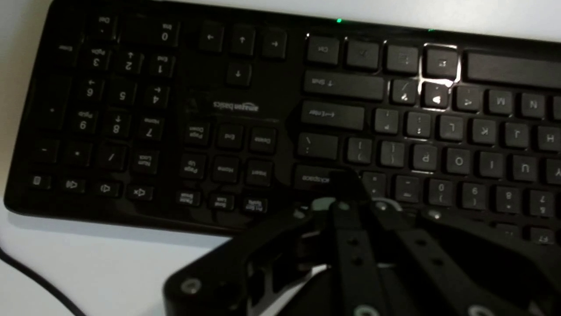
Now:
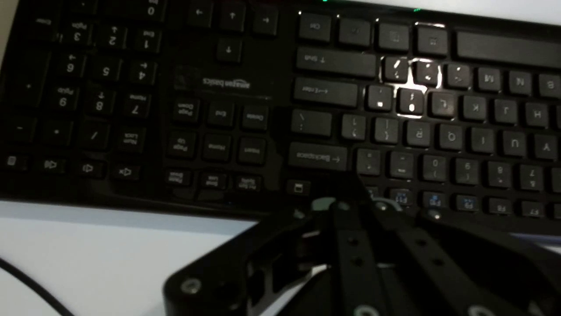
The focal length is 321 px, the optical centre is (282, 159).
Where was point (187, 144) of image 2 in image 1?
[198, 166]
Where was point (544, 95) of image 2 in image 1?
[558, 118]
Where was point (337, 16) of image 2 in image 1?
[345, 38]
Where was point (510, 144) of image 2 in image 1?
[520, 168]
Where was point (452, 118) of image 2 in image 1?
[460, 142]
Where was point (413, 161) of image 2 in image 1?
[418, 185]
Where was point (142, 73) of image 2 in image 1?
[155, 97]
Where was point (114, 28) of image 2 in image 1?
[130, 53]
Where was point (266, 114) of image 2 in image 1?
[273, 137]
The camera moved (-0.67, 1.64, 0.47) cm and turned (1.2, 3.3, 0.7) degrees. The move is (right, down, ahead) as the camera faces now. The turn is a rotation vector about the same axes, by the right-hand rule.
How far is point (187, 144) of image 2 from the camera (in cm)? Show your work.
Match in image 1: (198, 166)
Lens distortion: small
Corrected for the turn = (198, 166) rotated by (-1.2, -3.3, -0.7) degrees = (178, 174)
Shift in y = 174 - 144 = 30 px
Pixels from centre = 174 - 159 = 15 px
Depth = (focal length * move down - pixels from centre * move ahead) / shift = (321 * 1.64 - 15 * 0.47) / 30 = (526.44 - 7.05) / 30 = 519.39 / 30 = 17.3 cm
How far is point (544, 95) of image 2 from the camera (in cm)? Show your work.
Match in image 1: (558, 118)
Lens distortion: small
Corrected for the turn = (558, 118) rotated by (-1.2, -3.3, -0.7) degrees = (526, 123)
Shift in y = 123 - 95 = 28 px
Pixels from centre = 123 - 159 = -36 px
Depth = (focal length * move down - pixels from centre * move ahead) / shift = (321 * 1.64 - (-36) * 0.47) / 28 = (526.44 - (-16.92)) / 28 = 543.36 / 28 = 19.4 cm
